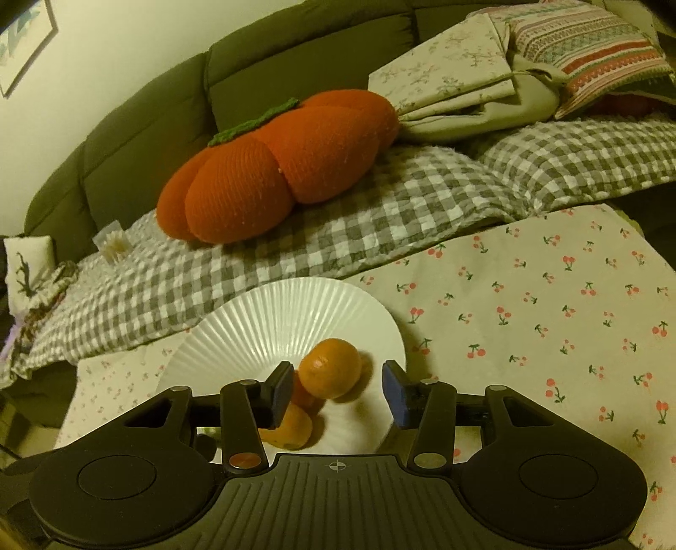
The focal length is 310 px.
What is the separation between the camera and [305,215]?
0.36 meters

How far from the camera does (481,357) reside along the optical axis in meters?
0.21

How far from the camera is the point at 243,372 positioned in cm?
26.4

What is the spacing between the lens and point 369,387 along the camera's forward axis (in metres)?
0.20

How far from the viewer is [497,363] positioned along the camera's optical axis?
0.20 m

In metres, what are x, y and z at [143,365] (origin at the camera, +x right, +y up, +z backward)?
(-0.263, -0.098, -0.357)

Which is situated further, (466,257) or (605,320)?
(466,257)

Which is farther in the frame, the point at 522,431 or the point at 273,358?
the point at 273,358

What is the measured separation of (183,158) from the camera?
748mm

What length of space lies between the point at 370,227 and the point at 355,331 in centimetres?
12.9

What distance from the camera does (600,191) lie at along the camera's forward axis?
0.26 metres

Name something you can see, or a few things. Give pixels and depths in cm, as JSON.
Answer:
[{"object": "orange", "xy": [331, 367], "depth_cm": 19.3}, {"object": "plate", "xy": [271, 317], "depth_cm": 28.4}]

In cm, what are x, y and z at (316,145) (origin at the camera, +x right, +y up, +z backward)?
(-2.3, 14.9, -29.6)

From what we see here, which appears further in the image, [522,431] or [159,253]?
[159,253]

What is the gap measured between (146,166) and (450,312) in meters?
0.93

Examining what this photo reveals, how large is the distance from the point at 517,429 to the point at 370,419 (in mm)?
126

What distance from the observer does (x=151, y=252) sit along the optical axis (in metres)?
0.44

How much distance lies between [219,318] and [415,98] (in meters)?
0.43
